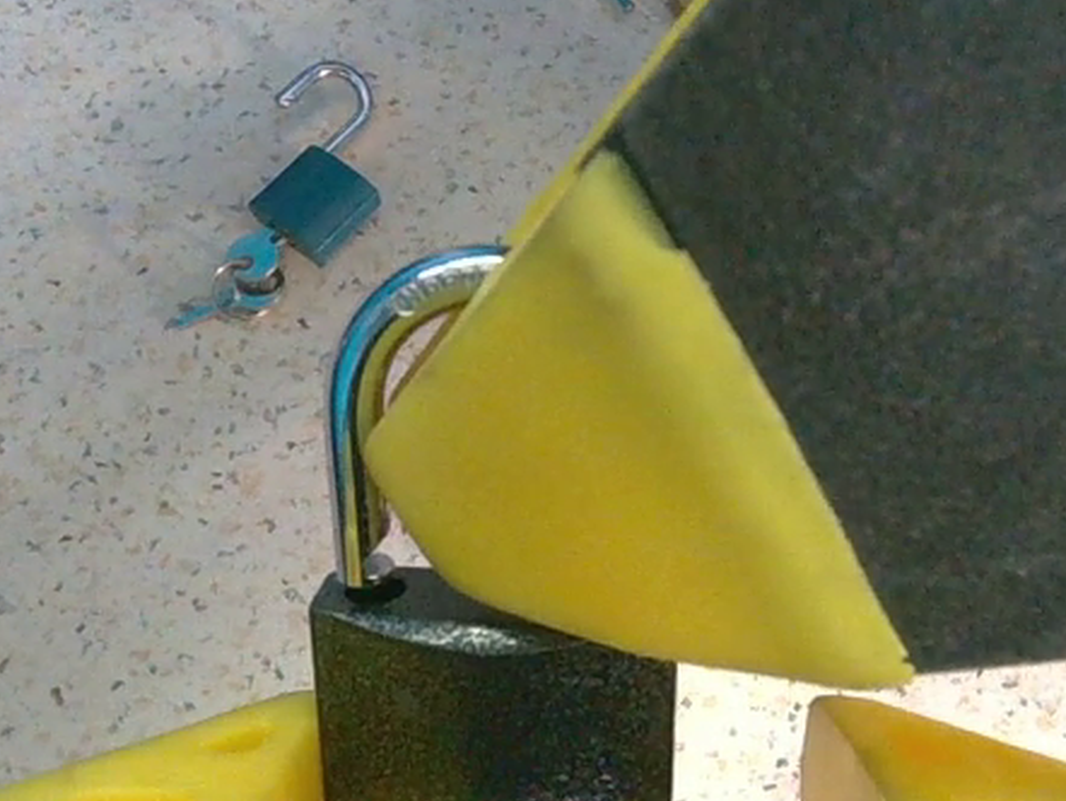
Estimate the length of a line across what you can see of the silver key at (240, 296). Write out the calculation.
Real size ≈ 1.6 cm
Endpoints: (215, 276), (262, 314)
Size in the image = sqrt((262 - 215)^2 + (314 - 276)^2) = 60 px
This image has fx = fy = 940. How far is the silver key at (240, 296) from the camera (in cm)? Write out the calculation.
Depth = focal length * real size / size in the image = 940 * 1.6 / 60 = 25.1 cm
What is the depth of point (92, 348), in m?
0.235
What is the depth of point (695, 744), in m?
0.224
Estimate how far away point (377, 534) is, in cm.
8.0
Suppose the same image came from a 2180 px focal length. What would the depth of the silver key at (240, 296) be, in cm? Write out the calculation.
Depth = focal length * real size / size in the image = 2180 * 1.6 / 60 = 58.1 cm
